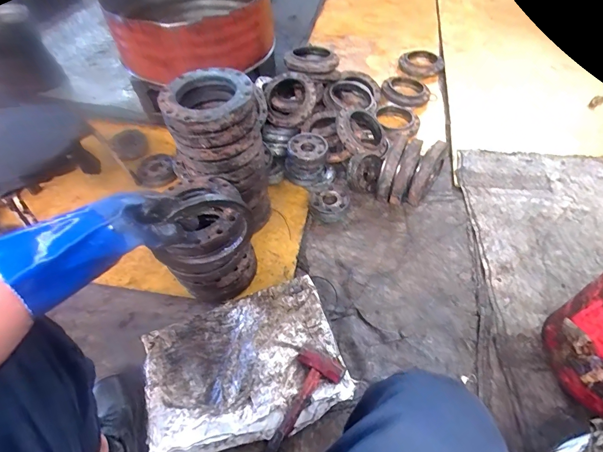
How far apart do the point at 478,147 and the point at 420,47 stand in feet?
2.183

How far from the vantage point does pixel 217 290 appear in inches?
32.42

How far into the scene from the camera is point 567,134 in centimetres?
128.9

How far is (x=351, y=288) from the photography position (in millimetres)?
877

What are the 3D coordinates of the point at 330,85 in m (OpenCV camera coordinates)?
(0.101, -0.493, 1.205)

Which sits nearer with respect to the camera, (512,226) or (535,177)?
(512,226)

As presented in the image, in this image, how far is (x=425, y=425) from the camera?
0.958 feet

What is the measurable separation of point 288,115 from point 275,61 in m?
0.410

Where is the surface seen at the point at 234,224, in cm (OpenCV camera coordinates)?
(-13.4, -0.3, 68.4)

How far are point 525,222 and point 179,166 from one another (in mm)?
1055

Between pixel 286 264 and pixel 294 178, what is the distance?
0.862 ft

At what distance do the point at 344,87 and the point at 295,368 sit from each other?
0.947 metres

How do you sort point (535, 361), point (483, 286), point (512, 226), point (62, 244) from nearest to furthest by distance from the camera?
point (62, 244) → point (535, 361) → point (483, 286) → point (512, 226)

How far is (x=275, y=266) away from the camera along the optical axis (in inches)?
36.83

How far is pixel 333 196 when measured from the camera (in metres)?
1.025

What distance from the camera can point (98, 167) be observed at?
3.602 ft

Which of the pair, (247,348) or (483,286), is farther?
(483,286)

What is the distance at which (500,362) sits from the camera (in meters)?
0.767

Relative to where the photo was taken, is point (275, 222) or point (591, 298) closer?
point (591, 298)

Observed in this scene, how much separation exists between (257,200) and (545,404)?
0.792m

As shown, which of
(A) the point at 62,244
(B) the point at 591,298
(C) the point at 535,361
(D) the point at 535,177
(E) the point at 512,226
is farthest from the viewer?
(D) the point at 535,177

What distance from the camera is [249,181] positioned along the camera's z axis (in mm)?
834

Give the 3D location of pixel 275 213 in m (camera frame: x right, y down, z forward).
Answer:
(-0.076, -0.038, 1.004)
